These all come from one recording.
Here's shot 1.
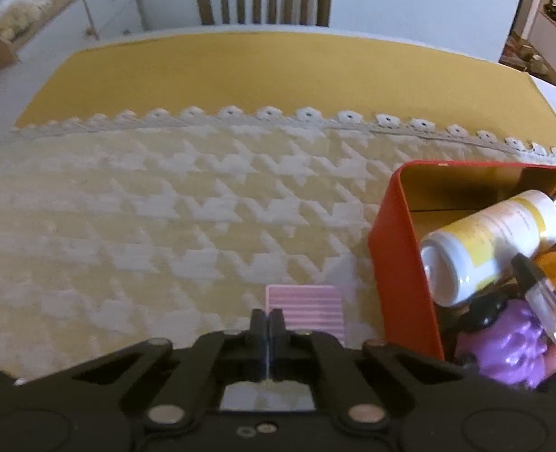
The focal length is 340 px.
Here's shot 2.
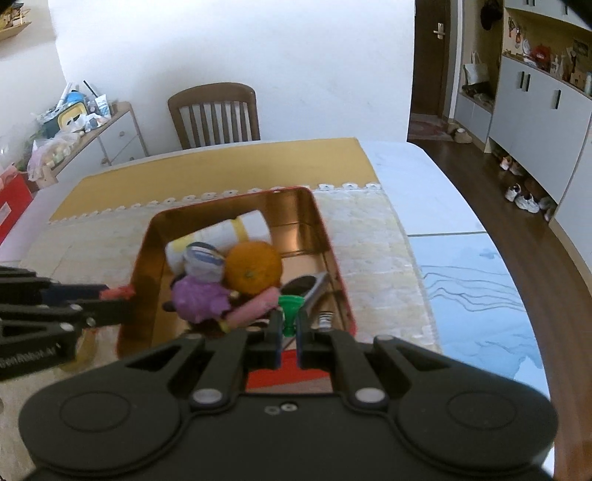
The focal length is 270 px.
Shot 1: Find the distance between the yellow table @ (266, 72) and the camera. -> 32.6 cm
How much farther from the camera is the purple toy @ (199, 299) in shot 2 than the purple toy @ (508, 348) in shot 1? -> 9.1 cm
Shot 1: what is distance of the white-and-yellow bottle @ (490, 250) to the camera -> 15.5 cm
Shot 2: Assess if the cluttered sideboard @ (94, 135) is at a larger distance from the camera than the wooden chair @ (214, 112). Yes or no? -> no
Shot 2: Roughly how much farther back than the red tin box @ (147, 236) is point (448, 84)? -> 184.0 cm
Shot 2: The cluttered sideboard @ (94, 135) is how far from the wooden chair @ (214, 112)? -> 51.7 cm
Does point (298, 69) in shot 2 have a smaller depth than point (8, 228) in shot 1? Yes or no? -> no
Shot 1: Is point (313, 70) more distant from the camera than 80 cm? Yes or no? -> no
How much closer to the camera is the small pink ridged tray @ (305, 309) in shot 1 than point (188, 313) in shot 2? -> 6.5 cm
